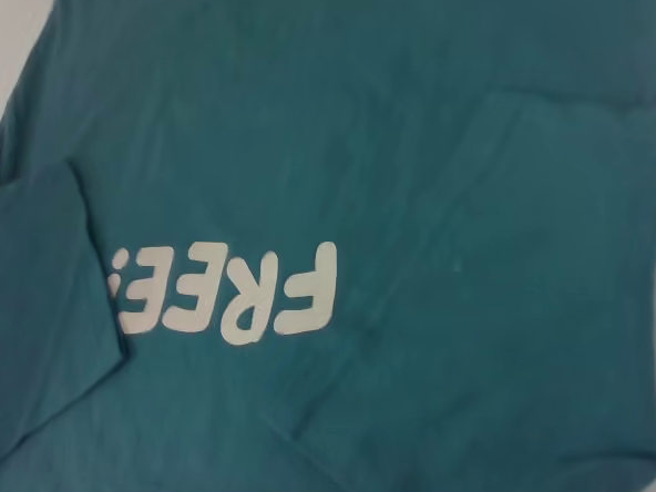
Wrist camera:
The surface at (306, 121) and the surface at (361, 106) sit about 1.5 in from each other.
Between the surface at (396, 186) and the surface at (4, 181), the greater distance from the camera belongs to the surface at (4, 181).
The camera depth at the surface at (306, 121) is 15.4 in.
The camera depth at the surface at (596, 341) is 10.1 in.
Looking through the camera, the surface at (263, 98) is about 16.5 in away.
The Euclidean distance from the surface at (310, 324) to the surface at (596, 341) measures 5.3 in.
The camera is separated from the surface at (361, 106) by 14.7 in.
